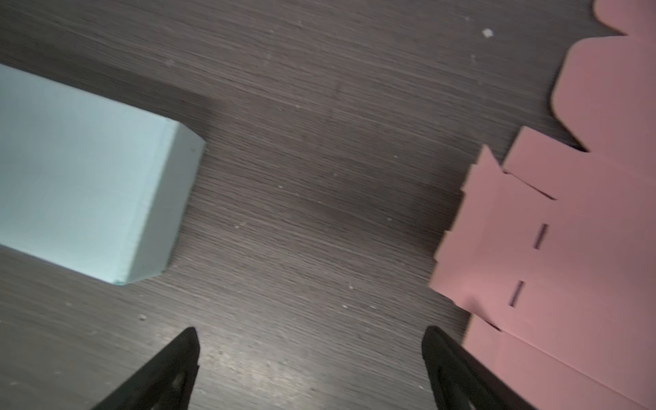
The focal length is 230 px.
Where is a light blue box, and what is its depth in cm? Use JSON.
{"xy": [99, 163], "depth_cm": 14.4}
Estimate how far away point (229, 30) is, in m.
0.190
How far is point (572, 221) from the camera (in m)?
0.176
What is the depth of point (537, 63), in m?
0.183
